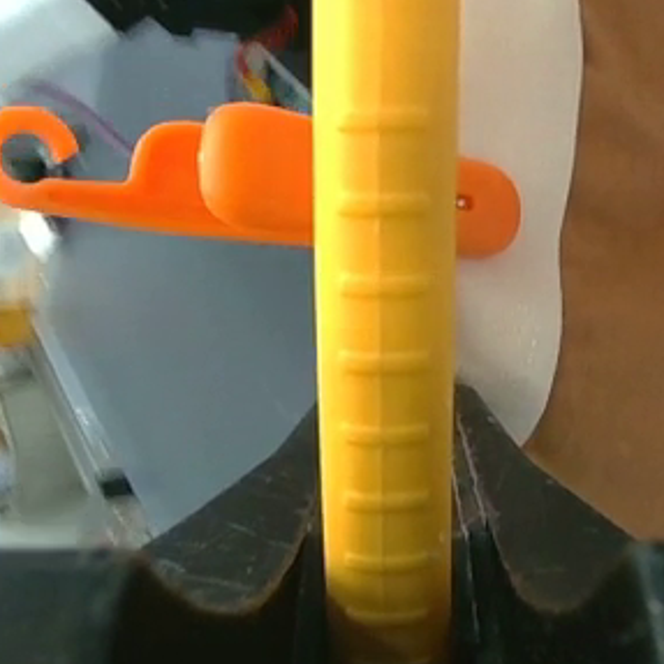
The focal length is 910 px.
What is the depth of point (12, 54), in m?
0.51
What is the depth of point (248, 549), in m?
0.08
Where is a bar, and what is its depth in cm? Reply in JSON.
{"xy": [389, 181], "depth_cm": 6.5}
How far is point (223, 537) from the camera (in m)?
0.08
